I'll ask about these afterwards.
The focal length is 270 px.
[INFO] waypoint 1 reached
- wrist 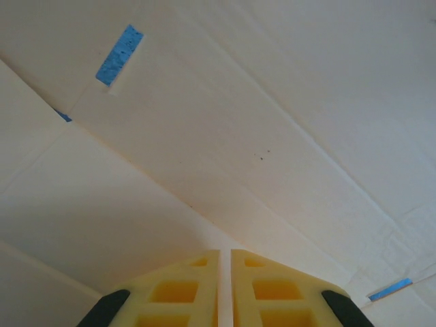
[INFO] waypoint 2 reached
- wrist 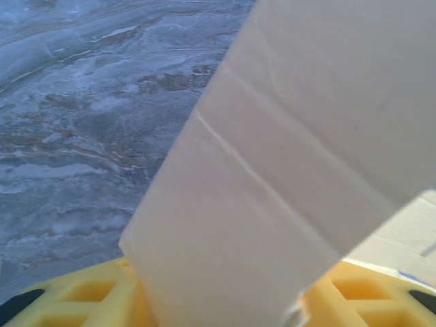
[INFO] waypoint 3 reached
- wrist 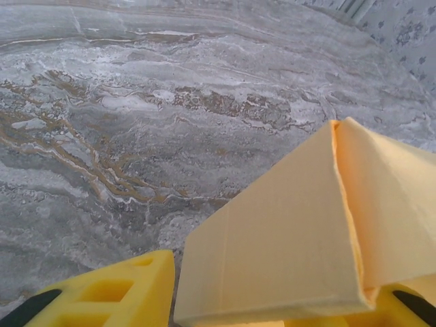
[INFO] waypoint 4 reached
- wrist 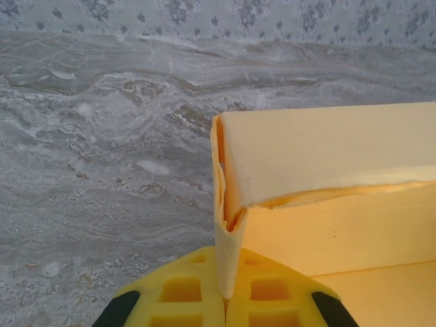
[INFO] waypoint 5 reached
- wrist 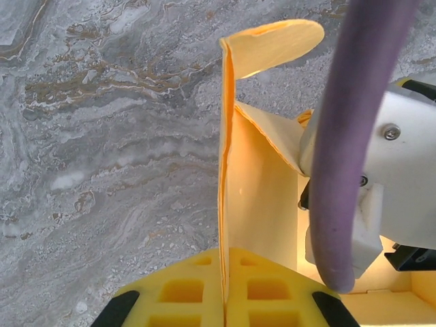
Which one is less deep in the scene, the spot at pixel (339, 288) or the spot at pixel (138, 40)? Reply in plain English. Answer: I'd say the spot at pixel (339, 288).
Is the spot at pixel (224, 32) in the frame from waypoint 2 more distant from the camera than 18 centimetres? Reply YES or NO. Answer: YES
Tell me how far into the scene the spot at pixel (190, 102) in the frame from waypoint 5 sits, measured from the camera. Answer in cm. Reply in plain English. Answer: Around 23.8 centimetres.
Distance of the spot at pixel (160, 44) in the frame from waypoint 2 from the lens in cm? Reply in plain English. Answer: The spot at pixel (160, 44) in the frame from waypoint 2 sits about 33.5 centimetres away.
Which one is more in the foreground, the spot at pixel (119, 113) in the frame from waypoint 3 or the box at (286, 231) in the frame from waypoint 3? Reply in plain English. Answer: The box at (286, 231) in the frame from waypoint 3, by the look of it.
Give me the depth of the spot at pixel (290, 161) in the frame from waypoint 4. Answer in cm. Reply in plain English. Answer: Roughly 6.1 centimetres.
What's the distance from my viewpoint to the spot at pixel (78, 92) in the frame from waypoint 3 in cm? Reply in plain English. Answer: I'd say 18.4 centimetres.
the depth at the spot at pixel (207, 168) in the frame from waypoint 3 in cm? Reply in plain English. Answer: Maybe 18.9 centimetres.
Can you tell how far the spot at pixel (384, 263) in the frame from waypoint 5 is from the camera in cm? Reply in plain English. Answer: Somewhere near 20.7 centimetres.
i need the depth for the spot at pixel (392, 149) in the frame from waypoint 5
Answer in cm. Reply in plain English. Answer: Somewhere near 8.8 centimetres.
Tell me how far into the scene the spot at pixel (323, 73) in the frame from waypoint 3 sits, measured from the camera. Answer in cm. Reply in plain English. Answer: Approximately 34.7 centimetres.
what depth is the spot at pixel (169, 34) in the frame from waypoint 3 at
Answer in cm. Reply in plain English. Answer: It's roughly 26.6 centimetres from the lens.
